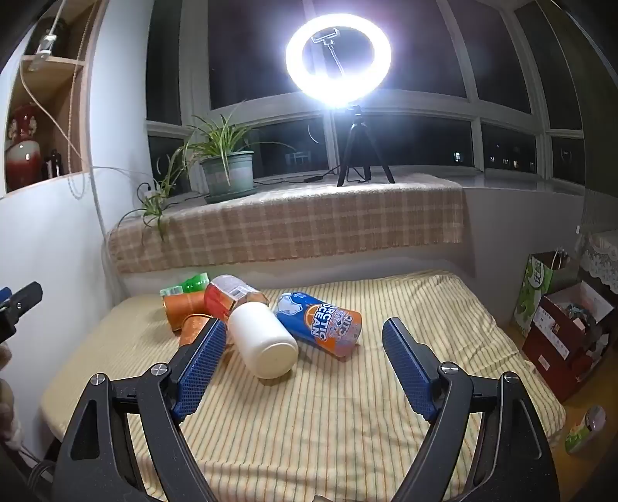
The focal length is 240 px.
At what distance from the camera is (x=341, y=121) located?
105.9 cm

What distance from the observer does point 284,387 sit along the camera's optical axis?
0.876 ft

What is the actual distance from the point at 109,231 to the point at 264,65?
1.10m

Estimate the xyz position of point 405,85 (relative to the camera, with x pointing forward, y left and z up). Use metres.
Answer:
(0.986, -0.564, 0.955)

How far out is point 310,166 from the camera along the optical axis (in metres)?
1.19

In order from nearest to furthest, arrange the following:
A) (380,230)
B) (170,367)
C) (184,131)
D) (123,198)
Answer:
1. (170,367)
2. (380,230)
3. (123,198)
4. (184,131)

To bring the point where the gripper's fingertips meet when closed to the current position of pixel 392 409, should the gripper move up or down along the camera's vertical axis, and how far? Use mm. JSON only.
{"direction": "down", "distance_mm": 133}

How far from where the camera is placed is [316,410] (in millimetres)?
230

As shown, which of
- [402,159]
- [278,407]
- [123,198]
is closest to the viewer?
[278,407]

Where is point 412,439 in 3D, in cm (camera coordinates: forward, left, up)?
(16.7, -10.8, -18.4)

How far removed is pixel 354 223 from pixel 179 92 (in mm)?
1239

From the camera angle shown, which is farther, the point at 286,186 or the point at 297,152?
the point at 297,152

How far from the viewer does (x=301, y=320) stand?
322 mm

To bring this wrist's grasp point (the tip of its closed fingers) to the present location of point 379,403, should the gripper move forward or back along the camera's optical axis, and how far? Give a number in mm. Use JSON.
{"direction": "forward", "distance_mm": 94}

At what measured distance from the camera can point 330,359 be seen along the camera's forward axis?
1.001 ft

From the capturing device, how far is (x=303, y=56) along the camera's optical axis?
44.4cm

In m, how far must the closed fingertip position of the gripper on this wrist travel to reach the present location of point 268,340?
0.15

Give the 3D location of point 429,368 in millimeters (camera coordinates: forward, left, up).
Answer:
(72, -46, -41)

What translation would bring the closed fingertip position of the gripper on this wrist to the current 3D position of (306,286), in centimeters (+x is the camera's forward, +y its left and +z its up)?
(40.3, -0.2, -3.1)

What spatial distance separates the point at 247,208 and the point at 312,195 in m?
0.14

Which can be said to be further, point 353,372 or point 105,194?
point 105,194

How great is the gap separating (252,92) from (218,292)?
3.727 ft

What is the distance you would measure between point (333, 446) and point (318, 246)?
1.238 feet

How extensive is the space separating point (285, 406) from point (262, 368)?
5.6 cm

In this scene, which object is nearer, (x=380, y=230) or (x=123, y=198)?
(x=380, y=230)

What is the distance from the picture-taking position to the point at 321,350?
0.32 metres

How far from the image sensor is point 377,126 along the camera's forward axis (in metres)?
1.08
